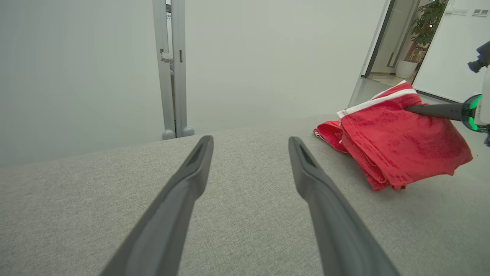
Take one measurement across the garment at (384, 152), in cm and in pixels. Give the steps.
Actual span ≈ 12.8 cm
Edges: (364, 174), (420, 115)
Apparent span = √((420 - 364)² + (174 - 115)²) = 81 px
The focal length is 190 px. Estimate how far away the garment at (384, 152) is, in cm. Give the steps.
Distance from the camera = focal length · actual span / apparent span = 190 · 12.8 / 81 = 30.0 cm
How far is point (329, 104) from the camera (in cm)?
103.9
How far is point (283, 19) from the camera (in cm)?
67.5
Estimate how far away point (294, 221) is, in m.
0.223
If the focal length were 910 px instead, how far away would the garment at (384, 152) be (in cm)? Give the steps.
Distance from the camera = focal length · actual span / apparent span = 910 · 12.8 / 81 = 143.8 cm
